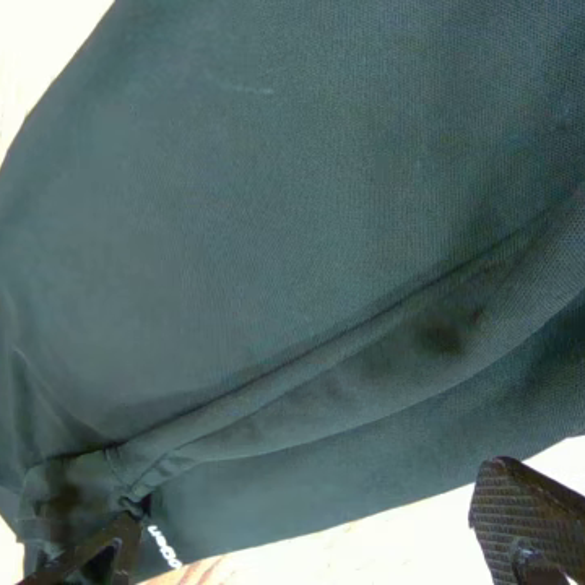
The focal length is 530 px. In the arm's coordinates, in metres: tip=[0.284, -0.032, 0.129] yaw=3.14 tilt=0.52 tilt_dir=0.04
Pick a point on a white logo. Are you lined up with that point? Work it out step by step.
White logo: at (155, 530)
Spot straight below the gripper: (408, 245)
Error right in the image ≈ -0.129 m
Error up in the image ≈ -0.220 m
Image right, in the arm's axes = (cos(yaw), sin(yaw)) = (cos(3.14), sin(3.14)) = (-1.000, 0.002)
Image up, in the arm's axes = (-sin(yaw), cos(yaw)) = (-0.002, -1.000)
Move = error right * image right + error up * image up = -0.129 * (-1.000, 0.002) + (-0.220) * (-0.002, -1.000) = (0.129, 0.220) m
Goal = tip + move = (0.284, -0.032) + (0.129, 0.220) = (0.413, 0.188) m
Distance to move = sqrt(0.129^2 + 0.220^2) = 0.255 m
Lined up (within 0.02 m)? 0.255 >= 0.02, so no
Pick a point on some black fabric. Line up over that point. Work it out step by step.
Black fabric: at (342, 260)
Spot straight below the gripper: (408, 245)
Error right in the image ≈ -0.026 m
Error up in the image ≈ -0.012 m
Image right, in the arm's axes = (cos(yaw), sin(yaw)) = (cos(3.14), sin(3.14)) = (-1.000, 0.002)
Image up, in the arm's axes = (-sin(yaw), cos(yaw)) = (-0.002, -1.000)
Move = error right * image right + error up * image up = -0.026 * (-1.000, 0.002) + (-0.012) * (-0.002, -1.000) = (0.026, 0.012) m
Goal = tip + move = (0.284, -0.032) + (0.026, 0.012) = (0.310, -0.020) m
Distance to move = sqrt(0.026^2 + 0.012^2) = 0.029 m
Lined up already (within 0.02 m)? 0.029 >= 0.02, so no
